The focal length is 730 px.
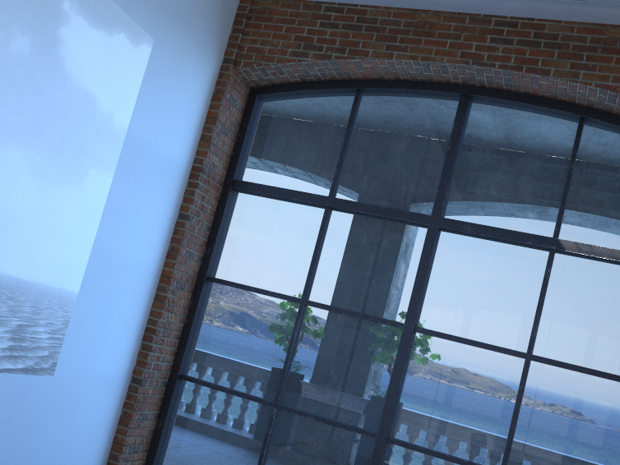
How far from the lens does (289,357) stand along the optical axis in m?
5.65

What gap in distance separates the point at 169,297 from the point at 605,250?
10.5ft

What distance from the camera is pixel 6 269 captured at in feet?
13.4

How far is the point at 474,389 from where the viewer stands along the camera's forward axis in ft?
17.1

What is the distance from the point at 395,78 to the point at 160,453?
11.6 feet

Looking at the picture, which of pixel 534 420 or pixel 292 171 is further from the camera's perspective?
pixel 292 171

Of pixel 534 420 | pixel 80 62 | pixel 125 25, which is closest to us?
pixel 80 62

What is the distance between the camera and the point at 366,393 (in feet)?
17.9

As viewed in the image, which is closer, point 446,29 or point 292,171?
point 446,29

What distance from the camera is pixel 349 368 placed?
553 centimetres

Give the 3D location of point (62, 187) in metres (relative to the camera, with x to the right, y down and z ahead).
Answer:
(-1.51, -0.27, 4.40)

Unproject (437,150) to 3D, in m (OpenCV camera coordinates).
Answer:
(0.99, -0.63, 5.71)

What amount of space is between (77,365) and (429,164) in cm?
300

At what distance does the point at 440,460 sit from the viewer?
17.0 feet

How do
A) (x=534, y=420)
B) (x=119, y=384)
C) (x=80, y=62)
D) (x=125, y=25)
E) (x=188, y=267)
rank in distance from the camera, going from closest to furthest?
(x=80, y=62)
(x=125, y=25)
(x=534, y=420)
(x=119, y=384)
(x=188, y=267)

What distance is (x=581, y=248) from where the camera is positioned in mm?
5167

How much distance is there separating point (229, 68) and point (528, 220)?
2.61 m

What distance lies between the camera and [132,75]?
4.85 metres

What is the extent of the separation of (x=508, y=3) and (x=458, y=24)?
0.40 metres

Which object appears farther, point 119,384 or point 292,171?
point 292,171

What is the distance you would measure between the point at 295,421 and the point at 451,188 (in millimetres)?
2150

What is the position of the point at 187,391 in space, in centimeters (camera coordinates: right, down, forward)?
(-100, 130, 588)

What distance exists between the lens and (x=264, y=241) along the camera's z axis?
598 cm
